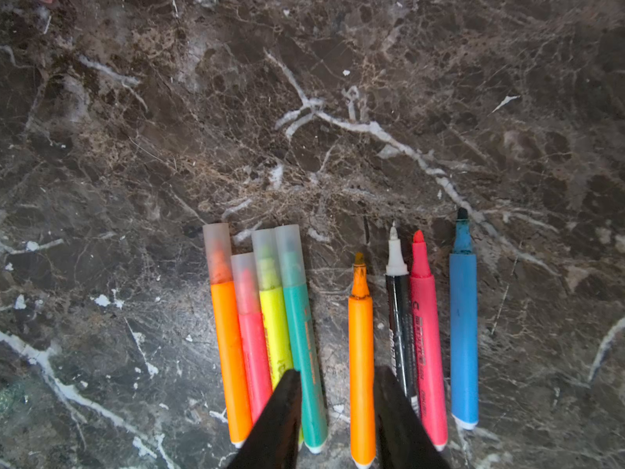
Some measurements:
the orange pen near column 216, row 238 sideways correction ... Left by 0.077 m.
the red pen near column 433, row 409 vert. offset from the gripper's centerline, wrist cam ... Down by 0.070 m.
the green pen near column 287, row 233 offset from fingertips ... Left by 0.032 m, then up by 0.015 m, then forward by 0.084 m.
fingertips to the blue pen near column 464, row 329 ... 0.095 m.
gripper advance to level with the red pen near column 433, row 409 ... 0.034 m.
